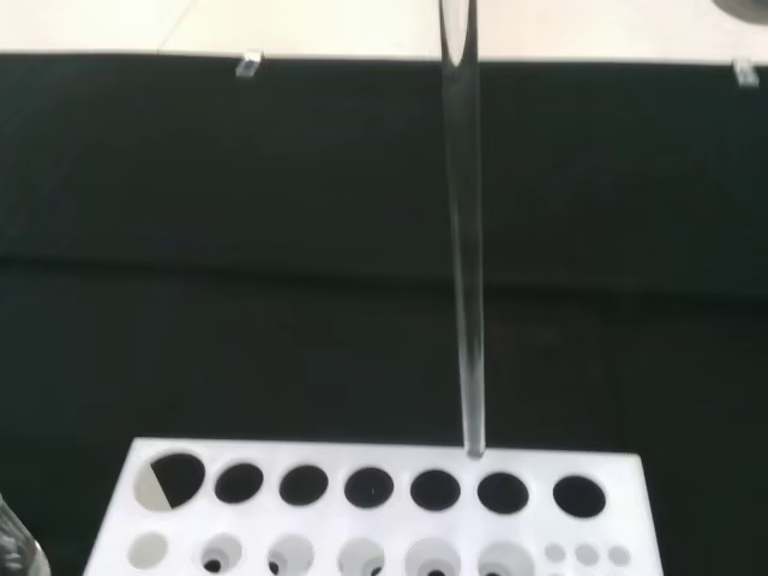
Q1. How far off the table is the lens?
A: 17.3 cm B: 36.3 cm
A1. B

